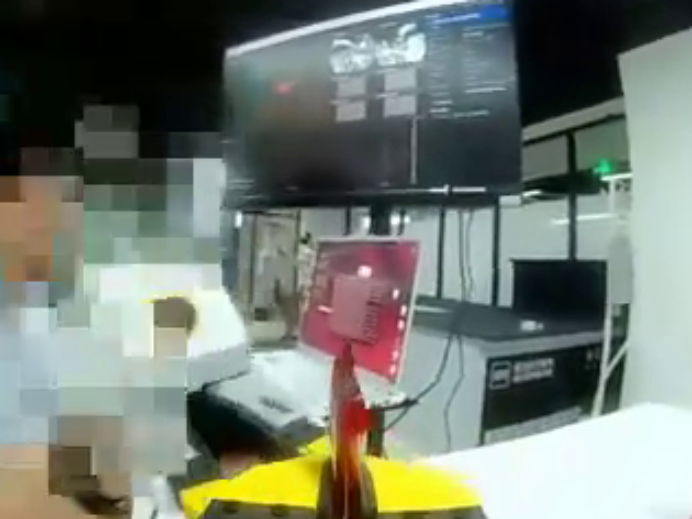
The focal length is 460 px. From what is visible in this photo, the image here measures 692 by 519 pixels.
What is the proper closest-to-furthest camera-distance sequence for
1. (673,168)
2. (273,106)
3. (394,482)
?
(394,482), (273,106), (673,168)

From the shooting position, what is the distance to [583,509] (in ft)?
1.721

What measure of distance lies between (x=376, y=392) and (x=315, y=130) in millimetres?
456

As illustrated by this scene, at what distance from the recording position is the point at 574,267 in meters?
3.192

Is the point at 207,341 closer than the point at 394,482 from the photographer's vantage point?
No

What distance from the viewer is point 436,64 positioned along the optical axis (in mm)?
678

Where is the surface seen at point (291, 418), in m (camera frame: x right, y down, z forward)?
(-0.026, 0.076, 0.210)

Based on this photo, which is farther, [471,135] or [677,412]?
[677,412]

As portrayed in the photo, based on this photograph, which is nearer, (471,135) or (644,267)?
(471,135)

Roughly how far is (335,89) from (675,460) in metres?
0.920

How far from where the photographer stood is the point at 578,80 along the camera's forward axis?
2958mm

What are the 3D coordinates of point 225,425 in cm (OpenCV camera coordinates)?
(-6.1, 8.5, 22.1)

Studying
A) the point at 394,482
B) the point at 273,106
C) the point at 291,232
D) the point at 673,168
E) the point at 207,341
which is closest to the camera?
the point at 394,482

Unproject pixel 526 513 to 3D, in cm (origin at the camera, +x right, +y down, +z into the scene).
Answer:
(24.4, 35.0, 53.3)

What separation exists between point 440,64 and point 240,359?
1.948 ft

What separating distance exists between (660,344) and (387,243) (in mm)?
2346

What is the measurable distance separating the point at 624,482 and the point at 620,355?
2080 mm

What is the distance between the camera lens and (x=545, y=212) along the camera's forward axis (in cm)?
396.2

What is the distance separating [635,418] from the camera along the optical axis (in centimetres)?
89.2

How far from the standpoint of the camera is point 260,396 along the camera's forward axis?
232 millimetres

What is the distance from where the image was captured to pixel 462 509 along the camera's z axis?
0.078 meters

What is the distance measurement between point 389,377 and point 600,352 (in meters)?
2.395

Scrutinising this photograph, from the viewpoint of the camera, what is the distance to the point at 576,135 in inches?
143.08
